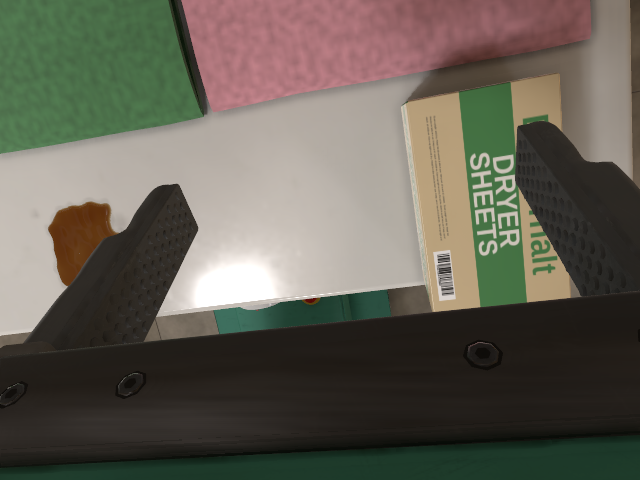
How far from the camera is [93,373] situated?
2.77 inches

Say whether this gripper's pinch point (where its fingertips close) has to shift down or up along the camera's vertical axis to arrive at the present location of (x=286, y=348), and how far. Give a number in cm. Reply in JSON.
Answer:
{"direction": "down", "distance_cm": 3.6}

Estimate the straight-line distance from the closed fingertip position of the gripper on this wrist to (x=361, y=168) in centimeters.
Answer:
18.2

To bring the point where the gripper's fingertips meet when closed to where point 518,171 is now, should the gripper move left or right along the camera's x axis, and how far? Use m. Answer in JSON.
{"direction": "right", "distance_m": 0.054}

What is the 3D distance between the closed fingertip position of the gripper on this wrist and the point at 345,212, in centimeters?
18.8

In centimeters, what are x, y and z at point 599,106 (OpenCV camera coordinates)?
(18.6, -8.9, 29.8)

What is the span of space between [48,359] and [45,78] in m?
0.334

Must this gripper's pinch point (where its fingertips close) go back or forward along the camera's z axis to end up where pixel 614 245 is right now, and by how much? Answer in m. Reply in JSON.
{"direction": "back", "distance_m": 0.065}

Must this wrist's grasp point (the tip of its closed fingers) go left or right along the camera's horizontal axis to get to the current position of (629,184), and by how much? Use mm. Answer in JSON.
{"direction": "right", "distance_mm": 62}

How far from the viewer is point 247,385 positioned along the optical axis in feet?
0.203

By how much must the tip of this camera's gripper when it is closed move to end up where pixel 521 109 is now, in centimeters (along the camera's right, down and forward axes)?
(10.1, -5.0, 8.9)

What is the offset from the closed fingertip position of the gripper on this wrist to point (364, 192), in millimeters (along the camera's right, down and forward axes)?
(26, -16, 182)

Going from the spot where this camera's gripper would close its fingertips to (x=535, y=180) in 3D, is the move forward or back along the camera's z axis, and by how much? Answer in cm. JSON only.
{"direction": "back", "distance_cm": 2.8}

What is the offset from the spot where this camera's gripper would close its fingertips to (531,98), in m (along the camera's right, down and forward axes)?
(0.105, -0.056, 0.087)

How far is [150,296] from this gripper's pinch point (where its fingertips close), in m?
0.070

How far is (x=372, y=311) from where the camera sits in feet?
3.703

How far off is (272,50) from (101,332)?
0.827ft

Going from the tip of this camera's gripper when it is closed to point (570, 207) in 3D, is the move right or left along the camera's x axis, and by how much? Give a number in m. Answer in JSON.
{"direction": "right", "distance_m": 0.049}

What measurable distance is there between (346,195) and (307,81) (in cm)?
8.6

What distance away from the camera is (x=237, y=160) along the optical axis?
0.340 metres
